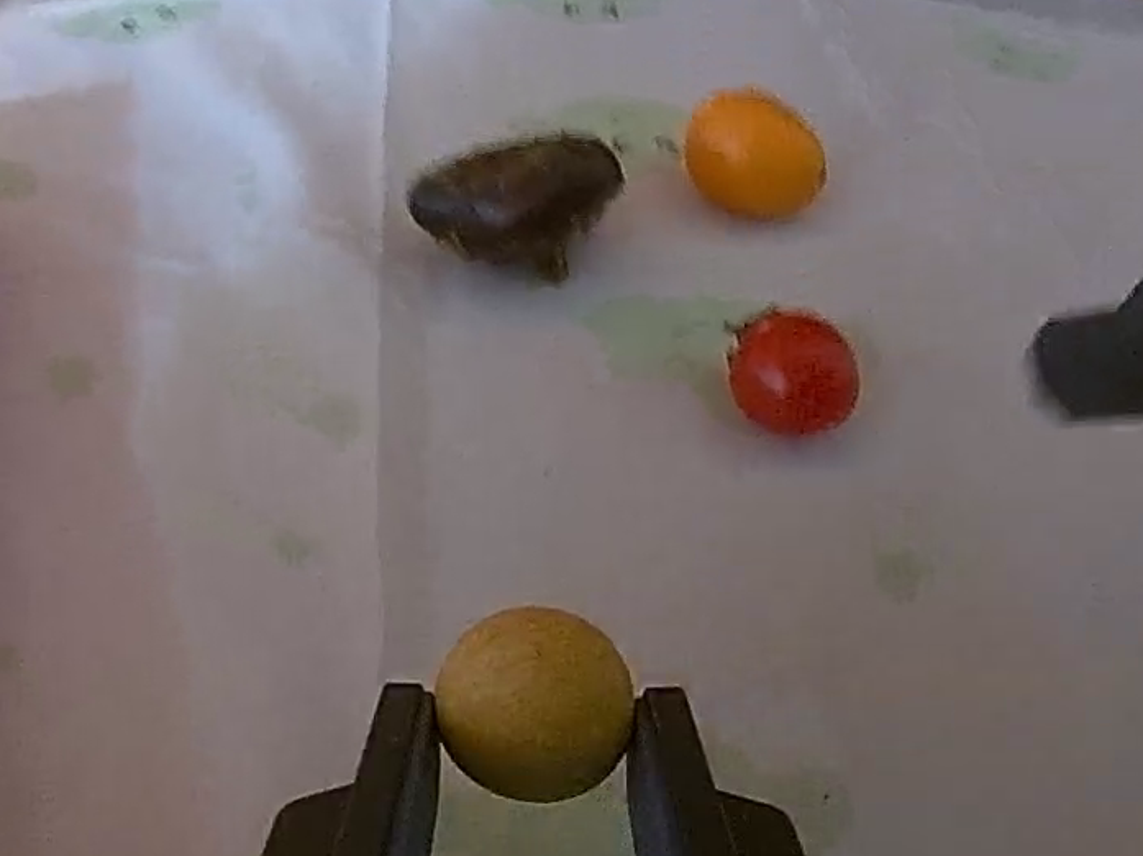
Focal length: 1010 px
Looking at the yellow-green fruit located at (530, 686) and the dark brown fruit located at (512, 205), which would measure shorter in length if you took a ruler to it?

the yellow-green fruit

does moving the yellow-green fruit located at (530, 686) to the dark brown fruit located at (512, 205) mean bringing it closer to the camera or farther from the camera?

farther

To reach the yellow-green fruit located at (530, 686), which vertical direction in the picture must the dark brown fruit located at (512, 205) travel?

down

